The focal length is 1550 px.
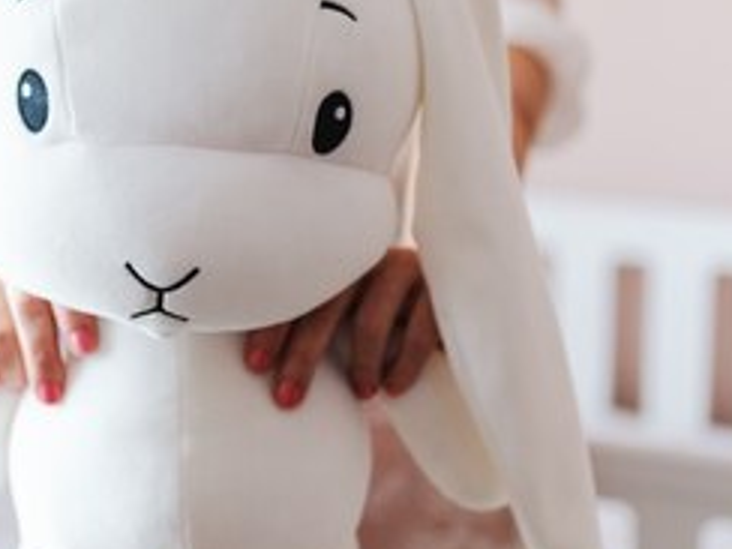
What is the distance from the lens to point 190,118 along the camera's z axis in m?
0.63

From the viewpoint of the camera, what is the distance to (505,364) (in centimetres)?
74

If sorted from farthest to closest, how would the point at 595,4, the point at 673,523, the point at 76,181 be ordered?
1. the point at 595,4
2. the point at 673,523
3. the point at 76,181

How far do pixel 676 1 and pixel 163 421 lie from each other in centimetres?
111

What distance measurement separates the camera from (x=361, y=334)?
76 cm

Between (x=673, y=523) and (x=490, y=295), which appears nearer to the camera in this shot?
(x=490, y=295)

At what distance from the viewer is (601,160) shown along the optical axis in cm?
176

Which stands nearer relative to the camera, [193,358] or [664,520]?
[193,358]

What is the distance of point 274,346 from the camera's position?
73cm

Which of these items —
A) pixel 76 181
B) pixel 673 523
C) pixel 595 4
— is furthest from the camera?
pixel 595 4

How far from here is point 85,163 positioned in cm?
64

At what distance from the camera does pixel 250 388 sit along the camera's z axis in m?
0.73

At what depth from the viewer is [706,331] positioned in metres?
1.71

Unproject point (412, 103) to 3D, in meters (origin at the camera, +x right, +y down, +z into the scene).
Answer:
(0.02, -0.08, 0.71)

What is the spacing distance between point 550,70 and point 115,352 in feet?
1.43

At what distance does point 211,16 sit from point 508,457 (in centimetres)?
26

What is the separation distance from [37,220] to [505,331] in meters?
0.23

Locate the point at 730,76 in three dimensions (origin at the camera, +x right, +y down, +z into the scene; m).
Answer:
(0.38, -0.21, 1.67)

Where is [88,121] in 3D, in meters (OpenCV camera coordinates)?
(-0.12, -0.06, 0.64)

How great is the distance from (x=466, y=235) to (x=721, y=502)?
397mm

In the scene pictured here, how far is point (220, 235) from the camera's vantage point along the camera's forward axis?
2.08ft

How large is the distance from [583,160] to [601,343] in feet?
0.67
